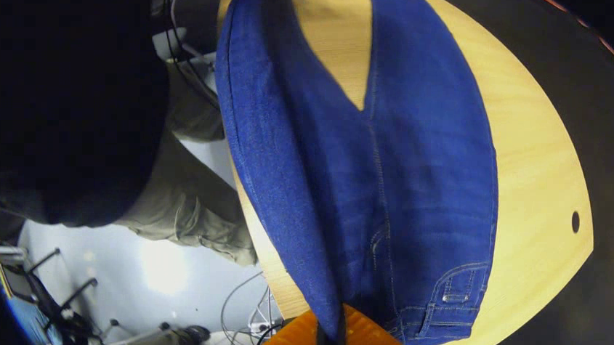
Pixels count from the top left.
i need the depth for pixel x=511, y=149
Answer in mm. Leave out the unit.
226
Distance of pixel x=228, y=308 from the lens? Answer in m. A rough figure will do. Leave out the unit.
0.89
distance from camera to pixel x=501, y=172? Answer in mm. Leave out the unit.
215
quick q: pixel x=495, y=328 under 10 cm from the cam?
no
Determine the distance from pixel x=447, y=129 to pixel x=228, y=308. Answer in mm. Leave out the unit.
1167
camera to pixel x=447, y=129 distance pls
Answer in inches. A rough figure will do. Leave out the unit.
8
